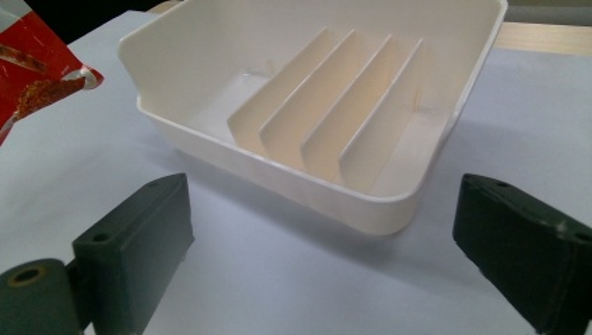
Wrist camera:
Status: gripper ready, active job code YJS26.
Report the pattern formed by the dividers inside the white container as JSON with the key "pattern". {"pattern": "parallel ridges"}
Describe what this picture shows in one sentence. A white plastic container with upright dividers sits on a pale surface between two dark gripper fingers, with part of a red packet at the left edge.
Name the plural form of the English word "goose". Geese
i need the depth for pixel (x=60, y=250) Roughly 0.215 m.
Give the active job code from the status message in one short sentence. The active job code is YJS26.
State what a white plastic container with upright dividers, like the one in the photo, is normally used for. Holding and organizing items
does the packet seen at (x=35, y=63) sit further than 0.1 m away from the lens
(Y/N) Y.
